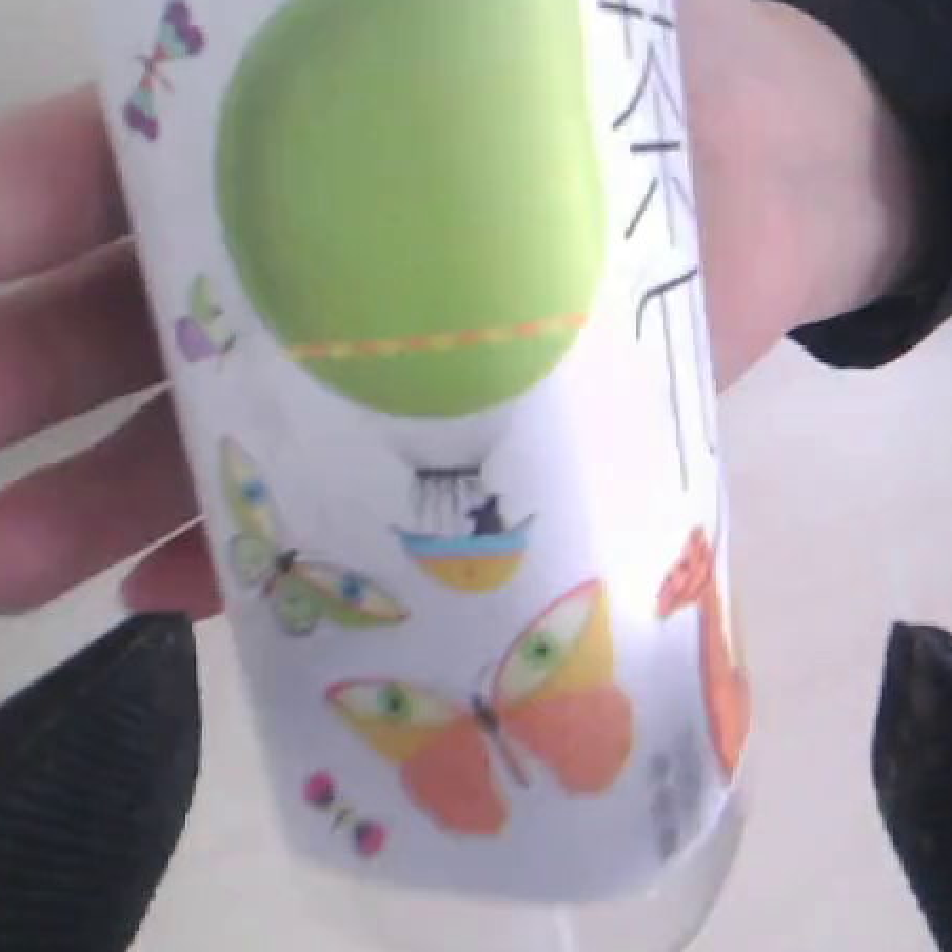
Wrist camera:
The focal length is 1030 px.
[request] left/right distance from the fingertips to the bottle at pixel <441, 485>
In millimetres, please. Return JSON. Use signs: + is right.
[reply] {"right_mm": -11}
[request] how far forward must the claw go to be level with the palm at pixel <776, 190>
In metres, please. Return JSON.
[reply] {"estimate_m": 0.055}
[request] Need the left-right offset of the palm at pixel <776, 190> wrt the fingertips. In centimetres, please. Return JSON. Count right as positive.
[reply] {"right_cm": 3.3}
